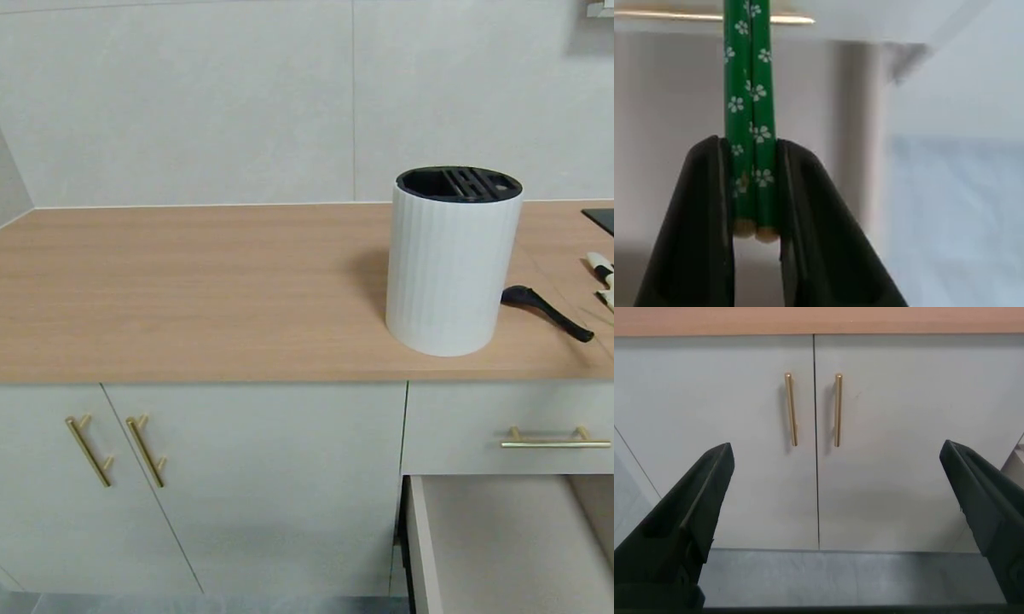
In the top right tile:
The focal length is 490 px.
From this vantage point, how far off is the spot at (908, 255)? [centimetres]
106.4 cm
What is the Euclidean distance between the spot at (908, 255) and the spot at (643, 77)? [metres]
0.676 m
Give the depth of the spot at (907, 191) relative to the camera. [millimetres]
1065 mm
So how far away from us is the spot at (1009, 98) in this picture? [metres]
0.717 m
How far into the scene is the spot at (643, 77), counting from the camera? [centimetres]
63.4 cm
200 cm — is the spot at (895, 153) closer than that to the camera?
yes
